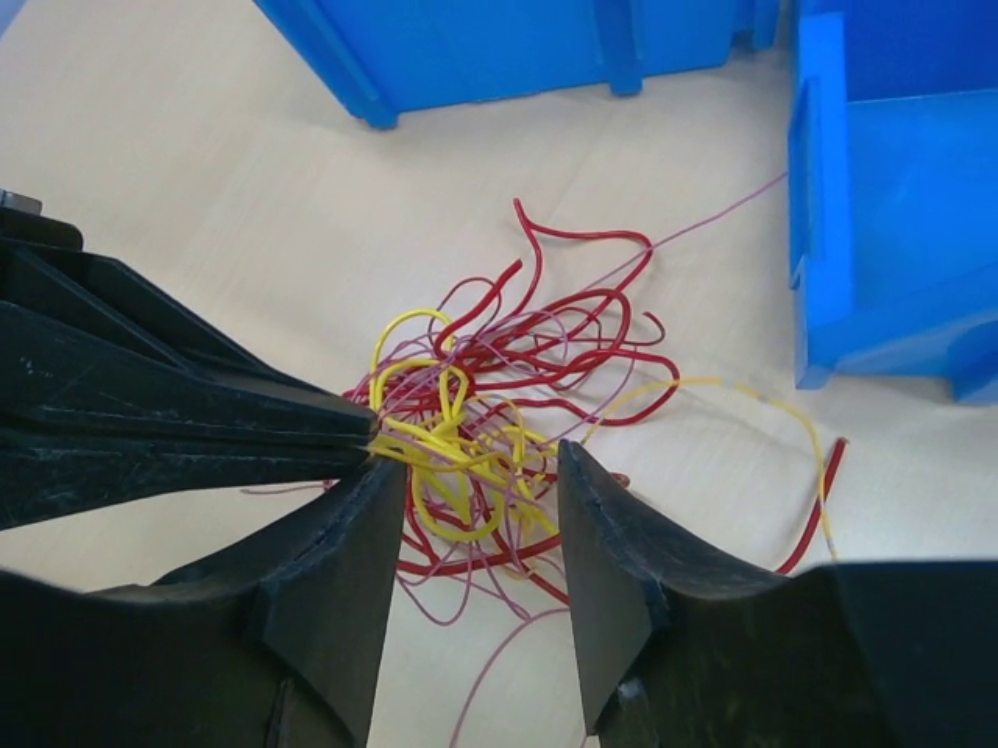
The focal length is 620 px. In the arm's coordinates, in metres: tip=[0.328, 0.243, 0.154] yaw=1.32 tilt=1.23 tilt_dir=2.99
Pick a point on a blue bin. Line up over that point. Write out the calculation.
Blue bin: at (895, 109)
Spot straight below the gripper: (574, 518)
Error right in the picture ~ 0.153 m
Error up in the picture ~ 0.167 m
Picture right, in the arm's axes = (cos(yaw), sin(yaw)) = (cos(1.32), sin(1.32)) = (0.248, 0.969)
Picture up, in the arm's axes = (-sin(yaw), cos(yaw)) = (-0.969, 0.248)
Move = error right * picture right + error up * picture up = 0.153 * (0.248, 0.969) + 0.167 * (-0.969, 0.248) = (-0.124, 0.190) m
Target = tip + move = (0.328, 0.243) + (-0.124, 0.190) = (0.204, 0.433) m
Distance to move = sqrt((-0.124)**2 + 0.190**2) = 0.227 m
Lined up before moving (within 0.02 m)? 0.227 >= 0.02, so no
